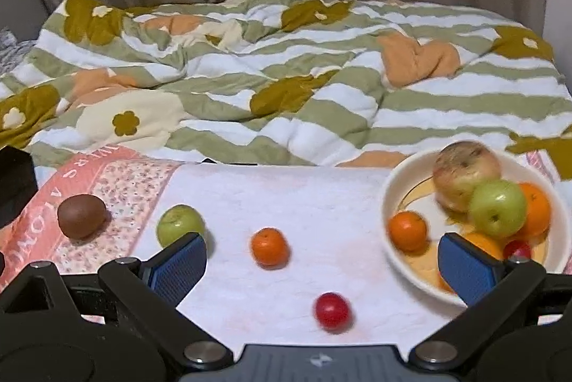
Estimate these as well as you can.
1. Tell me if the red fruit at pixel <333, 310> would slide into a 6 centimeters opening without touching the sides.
yes
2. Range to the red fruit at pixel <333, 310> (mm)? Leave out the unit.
301
